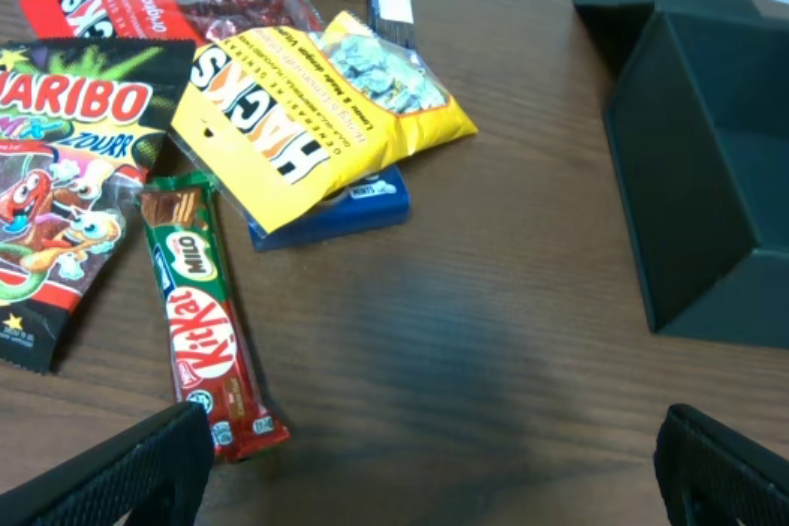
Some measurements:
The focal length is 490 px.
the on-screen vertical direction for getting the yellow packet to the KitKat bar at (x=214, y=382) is down
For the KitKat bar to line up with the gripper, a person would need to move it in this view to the right.
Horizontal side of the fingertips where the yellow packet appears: left
